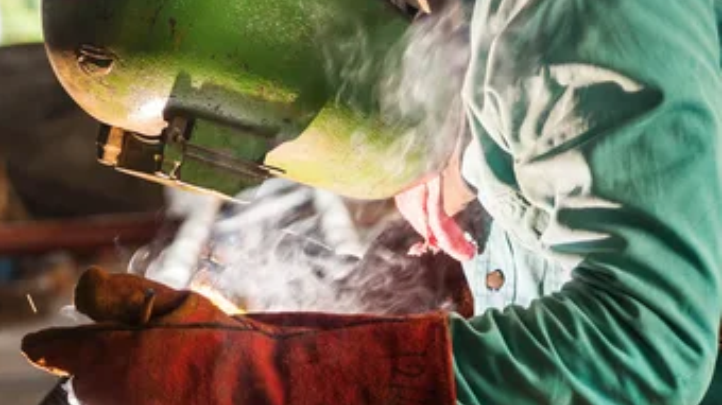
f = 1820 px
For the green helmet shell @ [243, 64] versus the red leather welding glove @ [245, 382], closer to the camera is the red leather welding glove.
